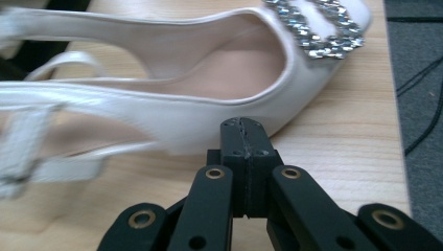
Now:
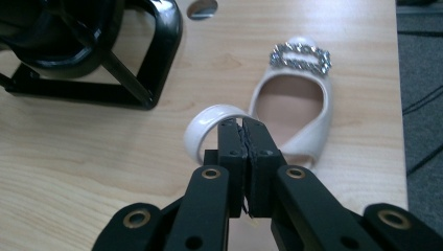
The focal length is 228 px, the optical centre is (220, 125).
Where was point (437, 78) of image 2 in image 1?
[415, 65]
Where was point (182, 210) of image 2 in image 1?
on the gripper
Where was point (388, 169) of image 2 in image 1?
[379, 175]
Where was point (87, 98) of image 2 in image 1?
out of view
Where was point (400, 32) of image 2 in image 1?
hidden
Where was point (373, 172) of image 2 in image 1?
[357, 180]
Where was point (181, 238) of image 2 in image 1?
on the gripper
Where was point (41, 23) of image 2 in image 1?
out of view
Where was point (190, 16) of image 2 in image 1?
out of view
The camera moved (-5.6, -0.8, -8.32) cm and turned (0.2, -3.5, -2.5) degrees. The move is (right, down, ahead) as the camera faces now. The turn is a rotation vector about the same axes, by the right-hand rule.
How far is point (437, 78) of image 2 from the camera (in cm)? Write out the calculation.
Same point in image 1: (415, 65)
Lens distortion: small
Corrected for the turn = (415, 65) rotated by (-0.2, 3.5, 2.5) degrees = (443, 72)
Disparity in x = 443 - 437 = 6 px, too small to triangulate
Estimated depth ≈ 92.2 cm
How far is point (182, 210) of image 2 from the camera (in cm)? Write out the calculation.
Same point in image 1: it moves with the camera, so can't triangulate
Estimated depth ≈ 5.7 cm
